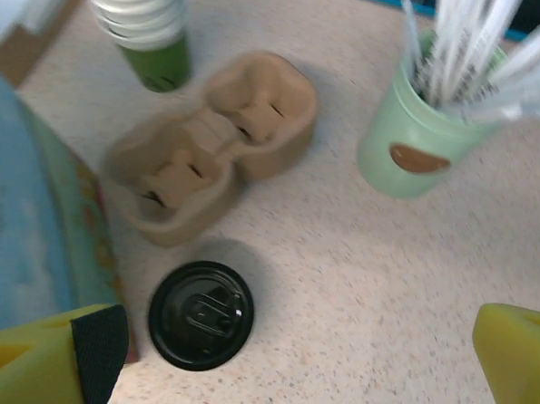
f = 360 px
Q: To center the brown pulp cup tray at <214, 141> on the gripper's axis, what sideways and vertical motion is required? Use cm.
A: The gripper should go 7 cm left and 3 cm down.
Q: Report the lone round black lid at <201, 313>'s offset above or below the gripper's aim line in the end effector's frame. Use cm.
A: Go 17 cm down.
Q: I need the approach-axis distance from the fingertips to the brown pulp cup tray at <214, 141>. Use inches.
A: Approx. 9 in.
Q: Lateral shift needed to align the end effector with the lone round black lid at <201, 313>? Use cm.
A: About 8 cm left, I think.
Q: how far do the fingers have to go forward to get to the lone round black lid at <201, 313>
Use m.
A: Roughly 0.17 m ahead of the tips.
